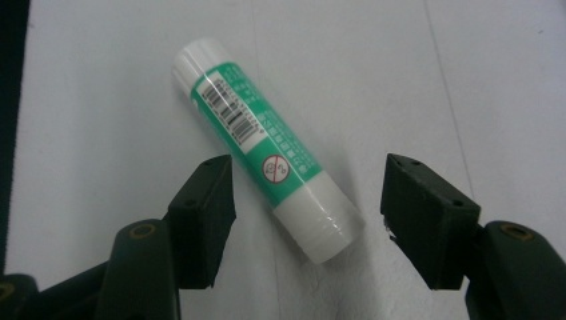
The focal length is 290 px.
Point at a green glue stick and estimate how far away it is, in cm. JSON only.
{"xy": [315, 211], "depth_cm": 10.1}
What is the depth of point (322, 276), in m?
0.121
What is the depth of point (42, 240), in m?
0.118
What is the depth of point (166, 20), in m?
0.143
